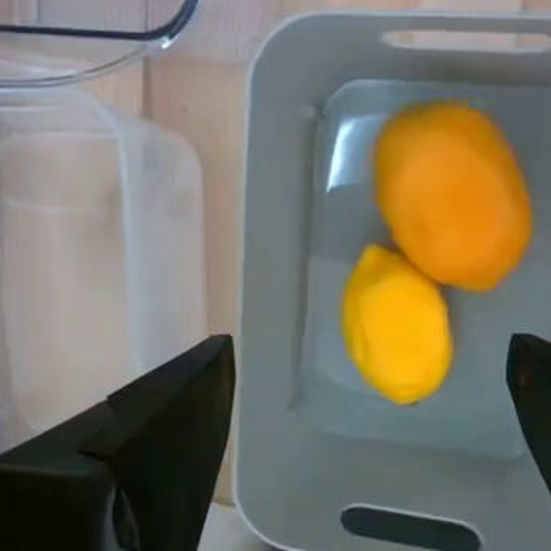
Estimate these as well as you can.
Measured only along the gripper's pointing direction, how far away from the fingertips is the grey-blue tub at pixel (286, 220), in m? Close to 0.118 m.
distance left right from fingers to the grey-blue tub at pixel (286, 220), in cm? Just about 2.7 cm to the left.
